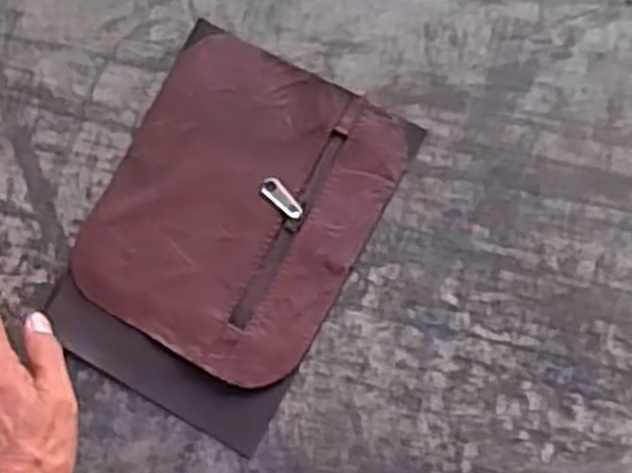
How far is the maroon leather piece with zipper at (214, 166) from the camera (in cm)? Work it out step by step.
Endpoints: (314, 74), (163, 345)
Actual size ≈ 19.1 cm
Size in pixels = √((314 − 163)² + (345 − 74)²) = 310 px
Focal length ≈ 870 px
Distance from the camera = focal length × actual size ÷ size in pixels = 870 × 19.1 ÷ 310 = 53.6 cm
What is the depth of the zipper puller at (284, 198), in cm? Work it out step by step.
Endpoints: (263, 180), (300, 217)
Actual size ≈ 3.2 cm
Size in pixels = √((300 − 263)² + (217 − 180)²) = 52 px
Distance from the camera = focal length × actual size ÷ size in pixels = 870 × 3.2 ÷ 52 = 53.5 cm
